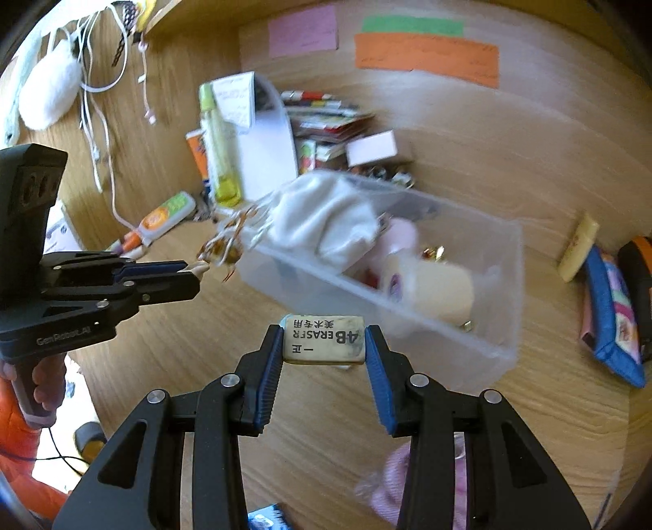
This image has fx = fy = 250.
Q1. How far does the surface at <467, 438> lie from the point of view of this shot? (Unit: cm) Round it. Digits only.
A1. 6

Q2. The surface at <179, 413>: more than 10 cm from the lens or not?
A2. nope

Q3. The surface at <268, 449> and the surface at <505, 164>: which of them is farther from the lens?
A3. surface at <505, 164>

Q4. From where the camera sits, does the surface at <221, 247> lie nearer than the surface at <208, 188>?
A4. yep

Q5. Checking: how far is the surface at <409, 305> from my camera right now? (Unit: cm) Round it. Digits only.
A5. 16

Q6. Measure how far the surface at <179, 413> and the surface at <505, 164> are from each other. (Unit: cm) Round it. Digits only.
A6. 40

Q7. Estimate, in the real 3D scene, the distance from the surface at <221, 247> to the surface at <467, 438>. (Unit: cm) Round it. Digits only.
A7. 21

